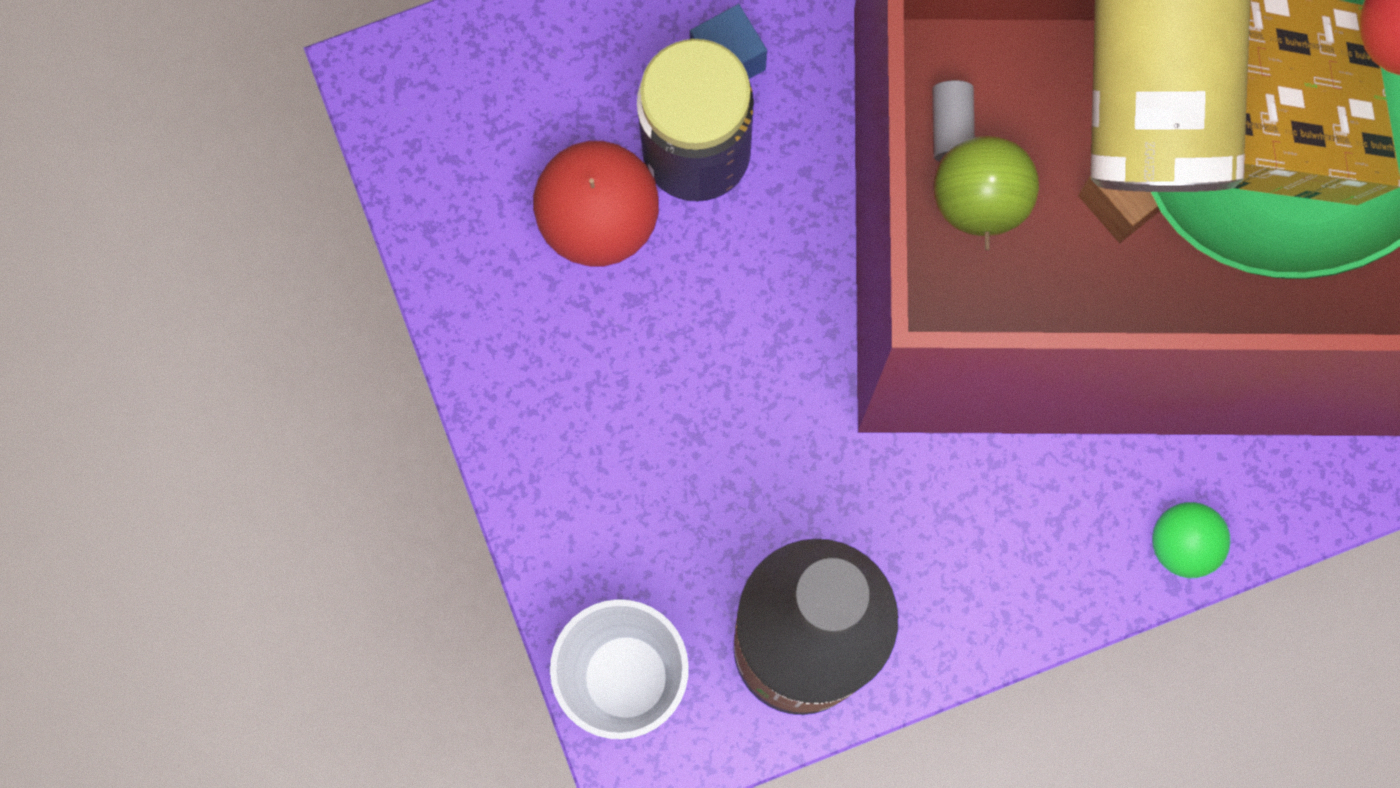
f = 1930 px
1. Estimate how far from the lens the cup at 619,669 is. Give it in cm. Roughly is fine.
109 cm.
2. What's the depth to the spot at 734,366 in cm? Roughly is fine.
112 cm.
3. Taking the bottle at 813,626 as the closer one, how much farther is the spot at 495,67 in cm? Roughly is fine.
36 cm.
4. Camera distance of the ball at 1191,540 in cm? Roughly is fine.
106 cm.
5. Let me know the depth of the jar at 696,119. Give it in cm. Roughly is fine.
104 cm.
